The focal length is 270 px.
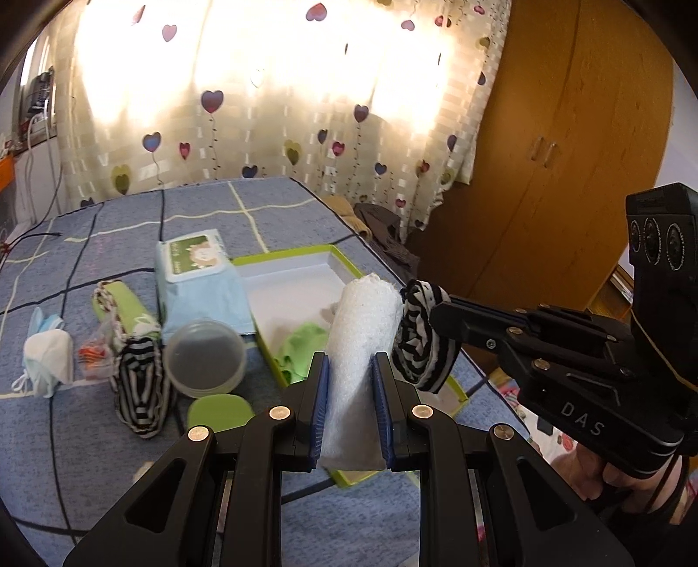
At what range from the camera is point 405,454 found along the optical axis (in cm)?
6.6

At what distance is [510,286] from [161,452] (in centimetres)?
105.2

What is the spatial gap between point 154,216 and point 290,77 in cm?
47.9

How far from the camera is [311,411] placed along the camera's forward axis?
80 mm

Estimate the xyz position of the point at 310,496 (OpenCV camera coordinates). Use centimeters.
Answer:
(-3.0, 16.5, 17.1)

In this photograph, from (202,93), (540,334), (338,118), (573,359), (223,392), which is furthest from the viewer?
(338,118)

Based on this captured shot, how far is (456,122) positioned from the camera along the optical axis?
744mm

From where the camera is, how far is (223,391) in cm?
17.1

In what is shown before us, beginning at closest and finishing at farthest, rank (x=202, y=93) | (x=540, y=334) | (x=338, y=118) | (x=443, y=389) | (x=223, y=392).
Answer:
(x=540, y=334), (x=223, y=392), (x=443, y=389), (x=202, y=93), (x=338, y=118)

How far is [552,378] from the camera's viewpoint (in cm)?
7.3

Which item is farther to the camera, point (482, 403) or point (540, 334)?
point (482, 403)

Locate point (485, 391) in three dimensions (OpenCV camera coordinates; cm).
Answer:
(17.3, 12.3, 28.9)

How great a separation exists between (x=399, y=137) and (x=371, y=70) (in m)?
0.26

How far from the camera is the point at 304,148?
2.209 ft

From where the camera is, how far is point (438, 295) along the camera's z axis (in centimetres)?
14.7

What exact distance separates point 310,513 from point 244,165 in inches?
28.76

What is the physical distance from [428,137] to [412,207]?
296 mm

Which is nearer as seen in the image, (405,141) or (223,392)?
(223,392)

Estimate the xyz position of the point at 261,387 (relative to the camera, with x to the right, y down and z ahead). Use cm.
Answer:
(-8.2, 9.1, 23.8)

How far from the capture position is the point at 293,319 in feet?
1.02

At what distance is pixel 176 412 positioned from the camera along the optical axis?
19.0 cm

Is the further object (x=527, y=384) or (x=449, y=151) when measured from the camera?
(x=449, y=151)

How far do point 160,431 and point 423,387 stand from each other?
22.2 centimetres
